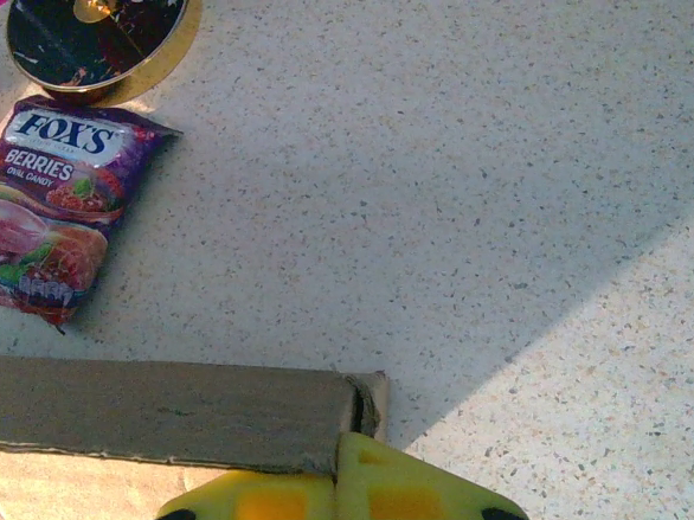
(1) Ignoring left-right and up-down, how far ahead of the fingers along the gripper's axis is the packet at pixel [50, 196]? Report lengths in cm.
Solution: 22.3 centimetres along the approach axis.
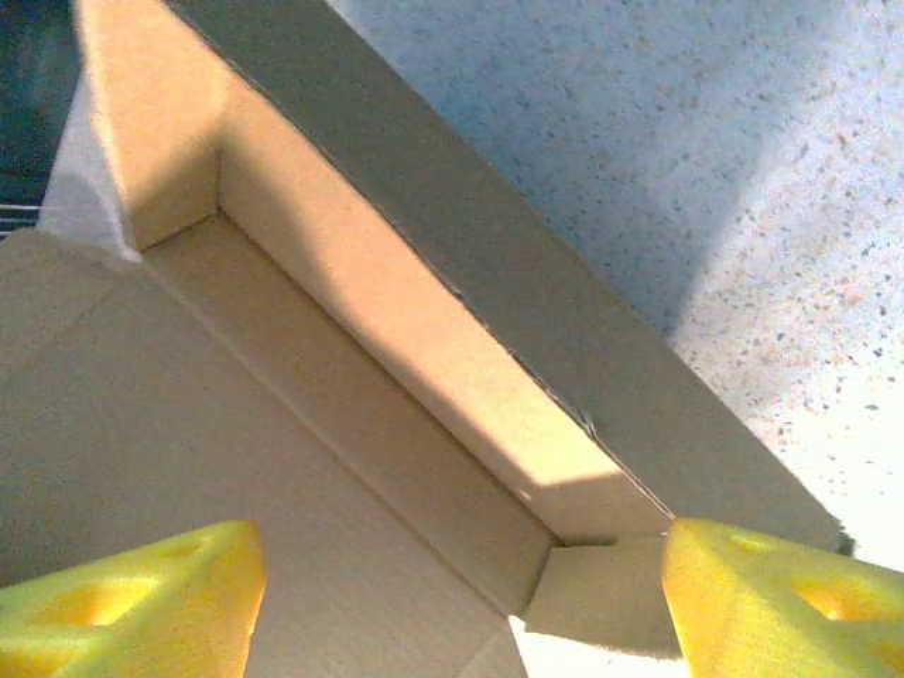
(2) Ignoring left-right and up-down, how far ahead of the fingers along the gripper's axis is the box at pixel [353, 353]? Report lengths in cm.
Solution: 19.6 centimetres along the approach axis.
